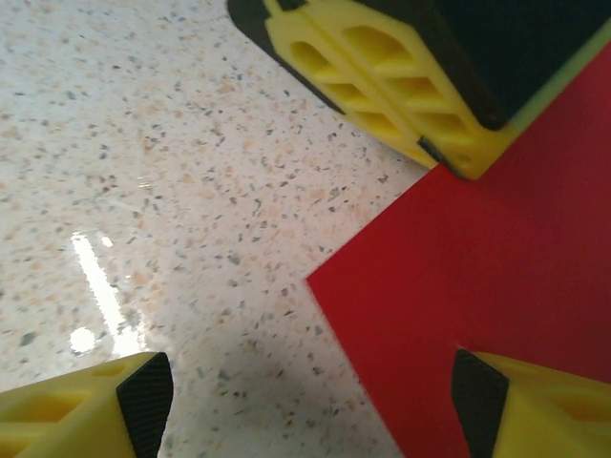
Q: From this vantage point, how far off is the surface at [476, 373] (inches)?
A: It's roughly 3.2 in from the lens.
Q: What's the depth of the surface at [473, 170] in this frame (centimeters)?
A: Estimated at 8.9 cm.
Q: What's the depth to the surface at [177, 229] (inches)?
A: Estimated at 5.1 in.
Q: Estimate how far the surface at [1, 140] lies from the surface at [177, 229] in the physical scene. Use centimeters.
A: About 7.7 cm.
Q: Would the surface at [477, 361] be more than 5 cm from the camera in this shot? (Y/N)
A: Y.
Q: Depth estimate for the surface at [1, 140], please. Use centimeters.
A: 13.8 cm, roughly.
